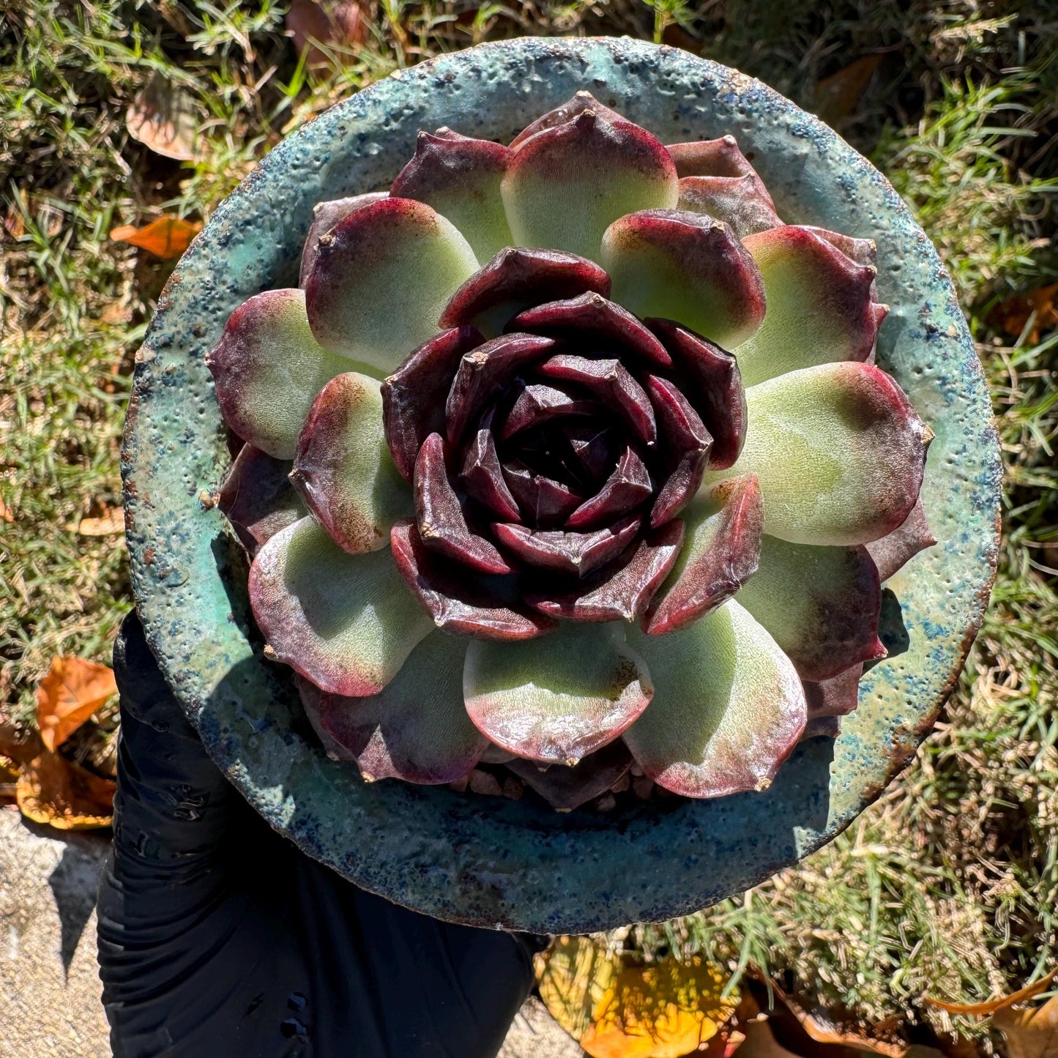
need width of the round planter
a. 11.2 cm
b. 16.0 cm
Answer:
b.
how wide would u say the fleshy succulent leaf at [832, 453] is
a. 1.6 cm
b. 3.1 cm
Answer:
b.
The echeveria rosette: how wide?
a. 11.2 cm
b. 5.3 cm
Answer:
a.
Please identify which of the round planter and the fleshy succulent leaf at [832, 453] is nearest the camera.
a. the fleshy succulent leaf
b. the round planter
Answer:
a.
